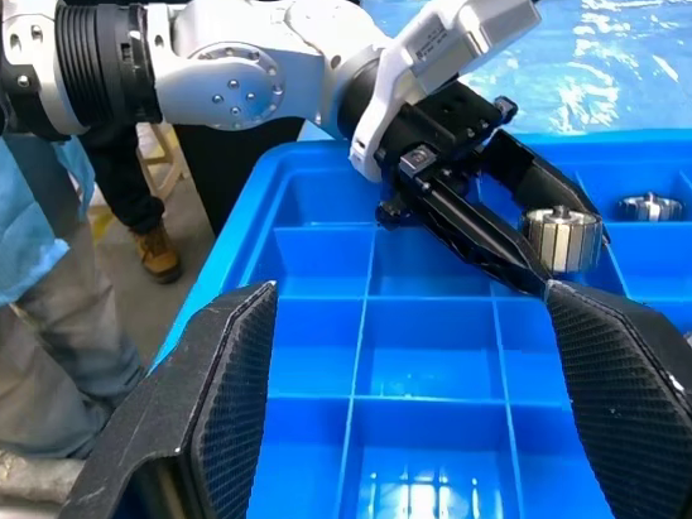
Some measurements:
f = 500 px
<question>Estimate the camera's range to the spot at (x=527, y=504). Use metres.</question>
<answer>Around 0.178 metres.</answer>
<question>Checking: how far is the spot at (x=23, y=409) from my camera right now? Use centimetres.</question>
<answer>Estimated at 80.7 centimetres.</answer>
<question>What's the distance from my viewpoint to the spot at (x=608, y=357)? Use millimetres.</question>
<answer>The depth is 80 millimetres.</answer>
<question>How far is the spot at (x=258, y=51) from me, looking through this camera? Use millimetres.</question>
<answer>Roughly 235 millimetres from the viewpoint.</answer>
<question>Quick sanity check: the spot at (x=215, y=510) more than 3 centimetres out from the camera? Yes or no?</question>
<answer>Yes</answer>
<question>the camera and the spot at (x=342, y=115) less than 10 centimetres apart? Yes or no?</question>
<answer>No</answer>
